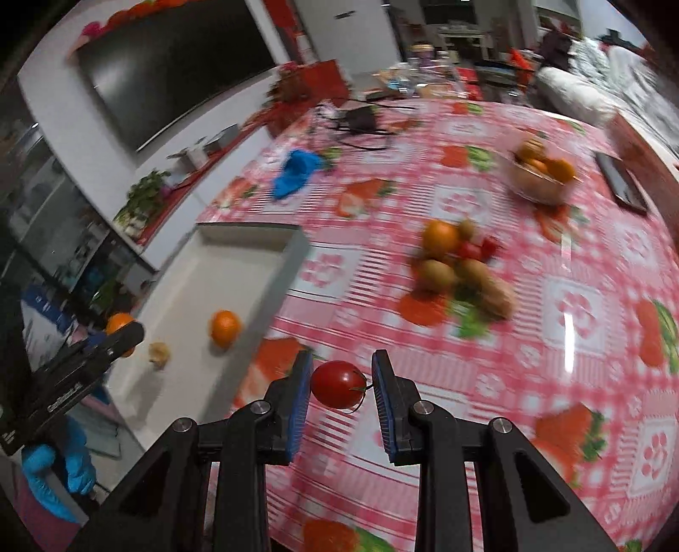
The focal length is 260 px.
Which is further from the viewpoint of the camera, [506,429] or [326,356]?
[326,356]

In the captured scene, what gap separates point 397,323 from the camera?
0.695 feet

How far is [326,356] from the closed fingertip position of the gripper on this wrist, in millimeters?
87

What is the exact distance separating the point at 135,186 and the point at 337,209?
5.609ft

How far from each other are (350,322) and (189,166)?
1922mm

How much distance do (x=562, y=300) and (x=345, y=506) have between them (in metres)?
0.241

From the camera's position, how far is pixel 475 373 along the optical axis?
0.169 m

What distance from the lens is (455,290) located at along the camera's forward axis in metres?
0.212

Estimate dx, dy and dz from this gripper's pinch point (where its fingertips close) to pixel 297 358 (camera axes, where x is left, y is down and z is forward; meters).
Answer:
(0.021, -0.006, -0.016)

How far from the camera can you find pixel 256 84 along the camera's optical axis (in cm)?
193.7

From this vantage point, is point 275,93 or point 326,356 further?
point 275,93

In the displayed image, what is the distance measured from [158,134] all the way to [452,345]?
200.7 centimetres

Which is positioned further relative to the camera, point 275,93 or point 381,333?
point 275,93

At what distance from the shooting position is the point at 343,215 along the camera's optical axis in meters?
0.313

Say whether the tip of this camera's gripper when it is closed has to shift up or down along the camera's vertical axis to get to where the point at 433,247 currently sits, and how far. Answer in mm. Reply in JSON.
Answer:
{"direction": "up", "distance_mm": 74}

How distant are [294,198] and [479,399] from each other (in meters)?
0.352

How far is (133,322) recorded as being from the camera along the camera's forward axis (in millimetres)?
161

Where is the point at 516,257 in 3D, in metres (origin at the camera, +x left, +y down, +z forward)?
(-0.167, -0.031, 0.210)

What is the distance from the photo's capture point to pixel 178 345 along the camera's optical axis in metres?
0.267

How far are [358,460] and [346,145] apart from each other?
0.484 meters

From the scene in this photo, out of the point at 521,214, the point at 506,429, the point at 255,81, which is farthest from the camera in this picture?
the point at 255,81

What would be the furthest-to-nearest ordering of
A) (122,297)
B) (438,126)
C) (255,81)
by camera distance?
(255,81) → (122,297) → (438,126)

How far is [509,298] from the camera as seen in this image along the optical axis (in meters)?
0.170

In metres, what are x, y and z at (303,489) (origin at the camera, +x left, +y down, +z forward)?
(0.029, 0.148, 0.152)

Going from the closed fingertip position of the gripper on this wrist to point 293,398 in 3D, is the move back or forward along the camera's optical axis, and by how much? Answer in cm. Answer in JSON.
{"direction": "back", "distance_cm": 4.5}

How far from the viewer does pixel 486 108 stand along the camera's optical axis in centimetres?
41.3

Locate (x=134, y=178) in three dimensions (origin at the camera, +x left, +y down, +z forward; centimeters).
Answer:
(138.0, -74.5, 121.3)
